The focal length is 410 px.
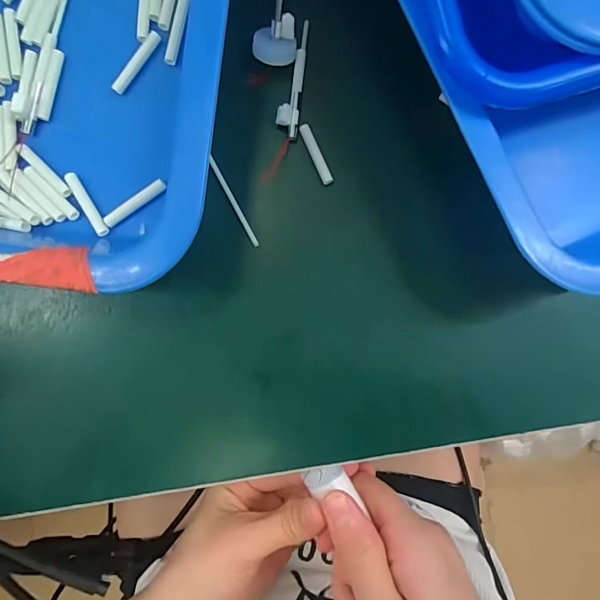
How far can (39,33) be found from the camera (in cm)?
17.9

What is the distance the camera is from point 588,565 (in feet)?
3.071

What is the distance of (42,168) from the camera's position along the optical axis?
0.588 feet

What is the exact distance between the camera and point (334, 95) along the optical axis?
7.90 inches

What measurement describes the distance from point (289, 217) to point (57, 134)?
111 millimetres

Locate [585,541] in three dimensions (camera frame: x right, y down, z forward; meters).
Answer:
(0.643, 0.542, 0.934)

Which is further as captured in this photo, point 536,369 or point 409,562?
point 536,369

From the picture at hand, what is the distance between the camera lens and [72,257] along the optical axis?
152 mm

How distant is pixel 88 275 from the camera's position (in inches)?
5.92

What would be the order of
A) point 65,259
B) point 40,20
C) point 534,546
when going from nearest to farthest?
point 65,259, point 40,20, point 534,546

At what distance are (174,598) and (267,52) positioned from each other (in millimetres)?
272

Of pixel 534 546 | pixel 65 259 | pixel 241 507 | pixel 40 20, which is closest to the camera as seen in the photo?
pixel 65 259

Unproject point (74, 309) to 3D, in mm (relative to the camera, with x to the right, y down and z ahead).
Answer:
(-111, 4, 202)

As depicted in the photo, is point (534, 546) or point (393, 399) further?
point (534, 546)

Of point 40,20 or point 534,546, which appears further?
point 534,546

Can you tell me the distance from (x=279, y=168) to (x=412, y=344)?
0.111 metres

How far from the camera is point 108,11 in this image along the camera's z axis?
0.588 ft

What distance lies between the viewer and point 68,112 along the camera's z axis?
0.182 meters

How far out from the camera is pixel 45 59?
179mm

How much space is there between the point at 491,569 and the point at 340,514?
278 millimetres

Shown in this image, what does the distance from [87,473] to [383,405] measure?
0.492ft

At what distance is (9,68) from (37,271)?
0.333 feet

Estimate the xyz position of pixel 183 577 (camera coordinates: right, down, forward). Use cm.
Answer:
(-5.9, 14.0, 21.0)
